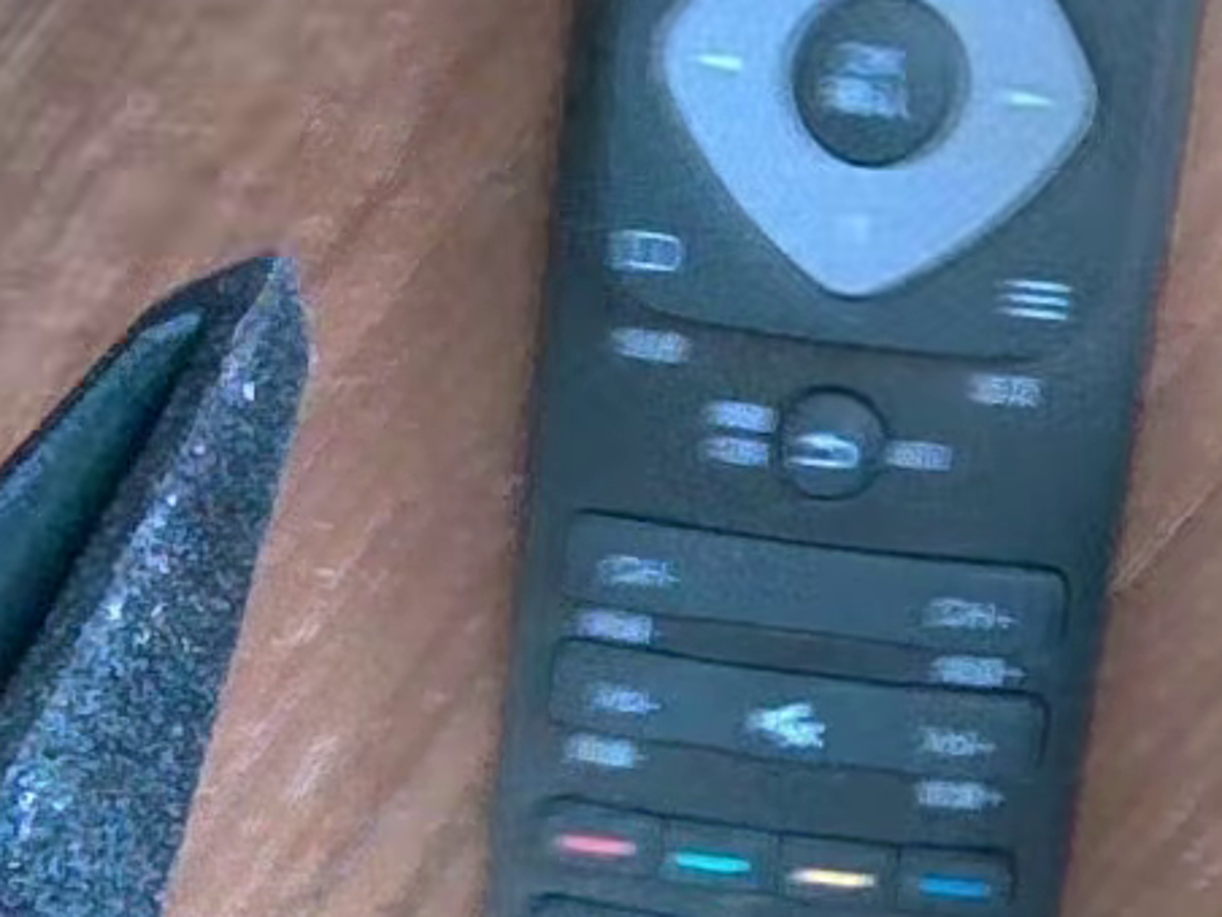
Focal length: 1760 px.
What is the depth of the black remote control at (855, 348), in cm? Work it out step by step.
True size ~ 4.8 cm
Edges: (546, 311), (1136, 383)
Apparent size = sqrt((1136 - 546)**2 + (383 - 311)**2) = 594 px
Depth = focal length * true size / apparent size = 1760 * 4.8 / 594 = 14.2 cm
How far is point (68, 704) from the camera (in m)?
0.085
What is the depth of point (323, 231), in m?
0.159
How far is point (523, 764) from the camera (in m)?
0.149
